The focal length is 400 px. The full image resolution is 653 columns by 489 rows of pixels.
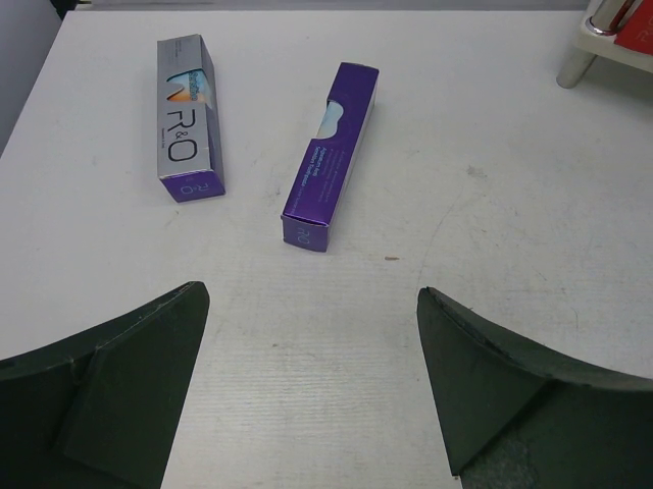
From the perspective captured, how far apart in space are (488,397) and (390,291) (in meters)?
0.252

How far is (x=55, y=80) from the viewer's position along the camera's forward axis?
0.456 metres

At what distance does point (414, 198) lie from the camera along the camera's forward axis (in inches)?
14.92

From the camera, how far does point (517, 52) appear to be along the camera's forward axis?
0.471m

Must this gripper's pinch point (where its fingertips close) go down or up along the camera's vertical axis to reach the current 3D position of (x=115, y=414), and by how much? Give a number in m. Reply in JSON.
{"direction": "down", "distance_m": 0.019}

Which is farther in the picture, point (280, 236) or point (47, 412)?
point (280, 236)

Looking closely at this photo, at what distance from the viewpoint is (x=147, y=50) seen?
1.569 ft

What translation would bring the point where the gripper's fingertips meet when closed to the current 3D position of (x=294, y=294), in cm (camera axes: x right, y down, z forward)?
(-2.0, 2.1, 18.7)

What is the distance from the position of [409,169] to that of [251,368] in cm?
23.7

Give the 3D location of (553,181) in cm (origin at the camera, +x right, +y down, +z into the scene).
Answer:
(22.3, -6.5, 38.7)

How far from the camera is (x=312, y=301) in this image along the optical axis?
33.4 centimetres

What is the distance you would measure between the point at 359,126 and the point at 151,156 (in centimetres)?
21.3

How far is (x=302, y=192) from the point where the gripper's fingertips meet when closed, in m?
0.186

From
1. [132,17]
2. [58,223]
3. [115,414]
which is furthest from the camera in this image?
[132,17]

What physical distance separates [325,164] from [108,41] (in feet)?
1.169

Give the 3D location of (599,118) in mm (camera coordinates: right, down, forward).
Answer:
(294, -139, 423)

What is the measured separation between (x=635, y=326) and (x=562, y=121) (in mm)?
222

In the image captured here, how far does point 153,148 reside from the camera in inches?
16.13

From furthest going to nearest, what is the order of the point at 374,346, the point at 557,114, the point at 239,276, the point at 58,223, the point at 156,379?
the point at 557,114, the point at 58,223, the point at 239,276, the point at 374,346, the point at 156,379

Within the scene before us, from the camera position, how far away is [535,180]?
1.272ft

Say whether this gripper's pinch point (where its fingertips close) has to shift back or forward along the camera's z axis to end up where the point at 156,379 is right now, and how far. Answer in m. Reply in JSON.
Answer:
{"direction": "back", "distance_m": 0.042}

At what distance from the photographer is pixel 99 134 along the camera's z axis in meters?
0.419

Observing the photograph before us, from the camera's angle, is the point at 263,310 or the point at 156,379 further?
the point at 263,310

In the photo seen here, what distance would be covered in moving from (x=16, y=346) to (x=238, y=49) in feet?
1.257

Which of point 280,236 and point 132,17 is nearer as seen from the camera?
point 280,236

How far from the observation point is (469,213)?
0.371 meters

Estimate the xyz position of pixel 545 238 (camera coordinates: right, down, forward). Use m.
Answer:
(0.199, -0.009, 0.358)
